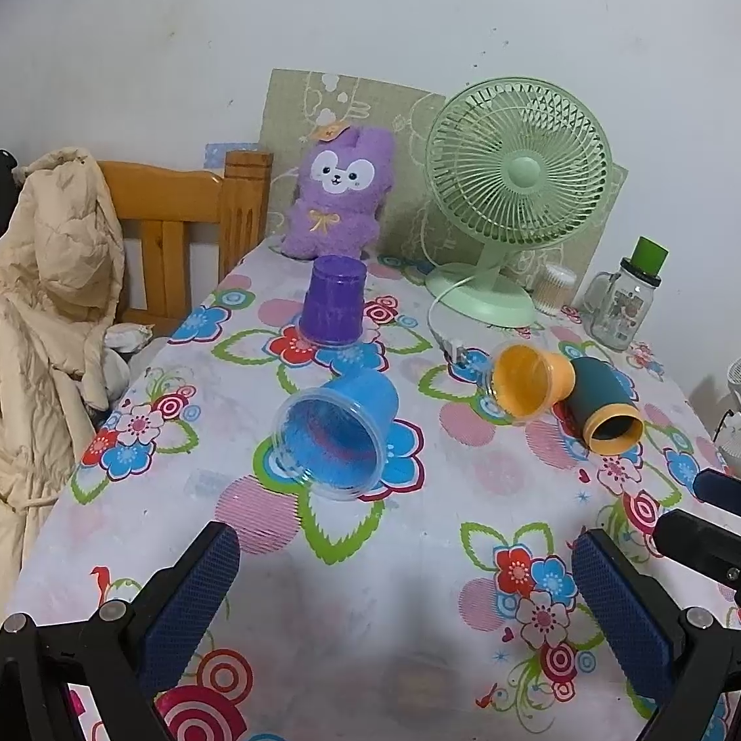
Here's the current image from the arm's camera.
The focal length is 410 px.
In a depth image where larger numbers mean farther from the camera, which would have the larger value, the purple plush toy or the blue cup @ (339, 435)?
Answer: The purple plush toy.
Panning which way, left or right, would bring the orange cup @ (530, 382) through the centre of the view before it exits?
Answer: Right.
In pixel coordinates where y counts downward from the top row, which of the orange cup @ (530, 382) or the green desk fan has the smaller y value?
Answer: The green desk fan.
Trimming the picture from its left side, which would disappear sooner: the green desk fan or the purple cup @ (333, 300)?
Answer: The purple cup.
Turn the picture upside down. Is the blue cup @ (339, 435) now to the left or right of the orange cup @ (530, 382)?
Answer: Right.
To crop the orange cup @ (530, 382) out of the photo while keeping the purple plush toy, which edge should you trim from: bottom or top?
Answer: Bottom.
